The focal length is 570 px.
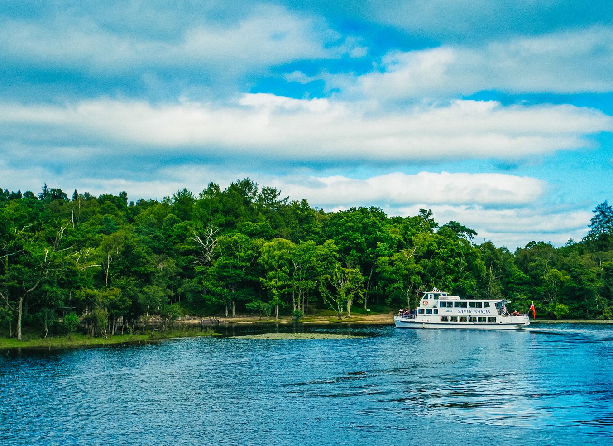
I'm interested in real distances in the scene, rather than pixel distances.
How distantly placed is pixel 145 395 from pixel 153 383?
14.6ft

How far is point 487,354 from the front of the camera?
6733cm

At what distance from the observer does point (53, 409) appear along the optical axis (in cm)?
4030

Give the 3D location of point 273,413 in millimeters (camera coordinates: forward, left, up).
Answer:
(39373, 2282, -13028)

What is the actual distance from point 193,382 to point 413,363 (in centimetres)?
2345

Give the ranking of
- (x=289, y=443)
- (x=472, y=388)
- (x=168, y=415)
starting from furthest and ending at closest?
(x=472, y=388)
(x=168, y=415)
(x=289, y=443)

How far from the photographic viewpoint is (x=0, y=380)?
49604 millimetres

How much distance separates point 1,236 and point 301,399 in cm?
4906

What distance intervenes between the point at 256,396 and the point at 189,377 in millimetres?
10984

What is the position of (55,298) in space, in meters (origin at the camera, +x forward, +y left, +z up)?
(72.66, 31.79, -9.55)

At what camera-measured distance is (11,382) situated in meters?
48.8

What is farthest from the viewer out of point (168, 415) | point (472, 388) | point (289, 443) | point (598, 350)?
point (598, 350)

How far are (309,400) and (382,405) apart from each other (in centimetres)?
546

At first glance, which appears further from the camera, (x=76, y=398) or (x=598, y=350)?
(x=598, y=350)

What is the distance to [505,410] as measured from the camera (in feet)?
129

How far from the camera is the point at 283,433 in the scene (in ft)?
115

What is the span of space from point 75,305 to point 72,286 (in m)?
3.64

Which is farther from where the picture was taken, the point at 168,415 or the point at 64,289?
the point at 64,289

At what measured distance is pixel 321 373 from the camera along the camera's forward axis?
54.0 m

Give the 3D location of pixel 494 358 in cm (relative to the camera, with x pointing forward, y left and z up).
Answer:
(6364, -2080, -1503)

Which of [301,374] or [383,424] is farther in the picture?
[301,374]

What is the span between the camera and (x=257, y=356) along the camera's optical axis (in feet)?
214

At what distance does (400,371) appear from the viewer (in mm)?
55507
